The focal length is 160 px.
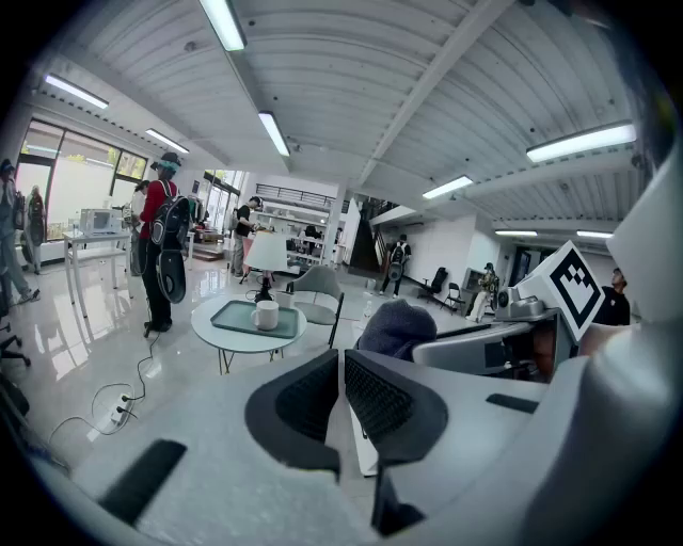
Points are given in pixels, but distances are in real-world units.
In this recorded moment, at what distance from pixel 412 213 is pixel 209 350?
565.5 cm

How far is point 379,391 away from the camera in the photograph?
2.84 inches

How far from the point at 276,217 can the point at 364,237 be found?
3.412 metres

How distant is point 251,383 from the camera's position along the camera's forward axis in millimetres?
61

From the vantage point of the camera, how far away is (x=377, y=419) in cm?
7.1

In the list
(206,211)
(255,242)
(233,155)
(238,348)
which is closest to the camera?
(238,348)

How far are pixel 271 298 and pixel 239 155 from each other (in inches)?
166.69

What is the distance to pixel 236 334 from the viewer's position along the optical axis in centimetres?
48.2

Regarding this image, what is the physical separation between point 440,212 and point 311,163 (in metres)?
3.931

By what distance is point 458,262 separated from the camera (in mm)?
4019

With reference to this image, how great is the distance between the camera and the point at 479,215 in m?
3.627

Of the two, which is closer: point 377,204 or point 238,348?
point 238,348

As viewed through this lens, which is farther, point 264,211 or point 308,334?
point 264,211

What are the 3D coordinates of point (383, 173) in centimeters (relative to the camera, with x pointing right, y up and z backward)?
(94.0, 223.1, -322.0)

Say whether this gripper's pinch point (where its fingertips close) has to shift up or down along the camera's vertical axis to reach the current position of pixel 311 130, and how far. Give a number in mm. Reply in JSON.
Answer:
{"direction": "up", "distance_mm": 2451}

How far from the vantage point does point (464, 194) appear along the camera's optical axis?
9.038ft

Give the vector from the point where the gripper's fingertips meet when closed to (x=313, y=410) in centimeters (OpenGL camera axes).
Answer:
(-2.4, -2.7, 3.4)

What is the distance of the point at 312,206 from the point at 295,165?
1136 millimetres

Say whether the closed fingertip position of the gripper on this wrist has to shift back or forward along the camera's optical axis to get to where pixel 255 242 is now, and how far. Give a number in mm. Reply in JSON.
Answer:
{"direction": "forward", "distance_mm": 585}

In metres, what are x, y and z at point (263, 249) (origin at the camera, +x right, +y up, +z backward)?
(-0.356, 0.108, -0.686)

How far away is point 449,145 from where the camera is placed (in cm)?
170.8

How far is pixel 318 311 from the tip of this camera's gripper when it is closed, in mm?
1299

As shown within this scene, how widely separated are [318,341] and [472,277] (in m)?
4.484

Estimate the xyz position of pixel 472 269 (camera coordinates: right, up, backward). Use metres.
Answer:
(3.614, 0.095, -3.759)

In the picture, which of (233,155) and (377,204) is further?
(377,204)

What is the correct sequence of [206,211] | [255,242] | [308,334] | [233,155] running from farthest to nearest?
[206,211]
[233,155]
[308,334]
[255,242]

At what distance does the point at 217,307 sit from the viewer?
1.949 feet
